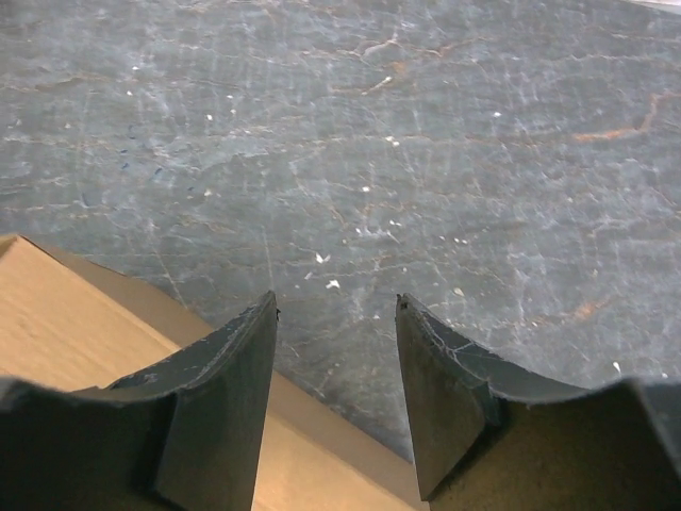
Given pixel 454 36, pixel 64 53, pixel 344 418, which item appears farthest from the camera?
pixel 454 36

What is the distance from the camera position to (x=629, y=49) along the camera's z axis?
0.427 meters

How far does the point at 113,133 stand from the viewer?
35.5 centimetres

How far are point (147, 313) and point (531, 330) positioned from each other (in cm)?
31.8

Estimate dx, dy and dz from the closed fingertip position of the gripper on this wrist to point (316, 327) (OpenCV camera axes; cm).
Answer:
(-1.8, 4.2, 20.0)

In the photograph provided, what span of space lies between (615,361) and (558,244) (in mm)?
117

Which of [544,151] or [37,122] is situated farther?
[544,151]

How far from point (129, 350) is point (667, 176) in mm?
492

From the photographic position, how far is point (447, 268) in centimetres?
37.0

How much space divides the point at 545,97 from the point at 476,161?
103 mm

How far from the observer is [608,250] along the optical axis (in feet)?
1.281

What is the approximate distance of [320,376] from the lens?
0.344 metres

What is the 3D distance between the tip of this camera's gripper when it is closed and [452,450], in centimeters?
7.8

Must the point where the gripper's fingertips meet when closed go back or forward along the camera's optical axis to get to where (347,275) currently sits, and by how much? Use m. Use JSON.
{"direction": "forward", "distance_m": 0.210}

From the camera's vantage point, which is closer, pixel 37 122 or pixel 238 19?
pixel 37 122

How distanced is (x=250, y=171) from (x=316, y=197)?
62 mm

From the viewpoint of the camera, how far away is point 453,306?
36.5 centimetres

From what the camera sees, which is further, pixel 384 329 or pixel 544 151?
pixel 544 151

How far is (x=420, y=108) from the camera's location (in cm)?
39.0

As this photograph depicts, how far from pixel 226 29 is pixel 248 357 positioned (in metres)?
0.374

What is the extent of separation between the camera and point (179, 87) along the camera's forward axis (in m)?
0.367

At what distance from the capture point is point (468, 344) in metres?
0.098

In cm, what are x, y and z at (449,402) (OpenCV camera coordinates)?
(2.1, 2.8, 7.9)

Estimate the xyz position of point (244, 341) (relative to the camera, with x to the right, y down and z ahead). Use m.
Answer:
(-0.023, 0.020, 0.099)

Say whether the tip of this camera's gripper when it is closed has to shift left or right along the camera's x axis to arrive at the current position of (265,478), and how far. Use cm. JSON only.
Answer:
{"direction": "left", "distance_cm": 2.8}

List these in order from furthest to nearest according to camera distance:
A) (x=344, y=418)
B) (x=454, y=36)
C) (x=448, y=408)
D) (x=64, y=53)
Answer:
1. (x=454, y=36)
2. (x=64, y=53)
3. (x=344, y=418)
4. (x=448, y=408)

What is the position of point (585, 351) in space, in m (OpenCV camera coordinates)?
(0.222, 0.086, 0.373)
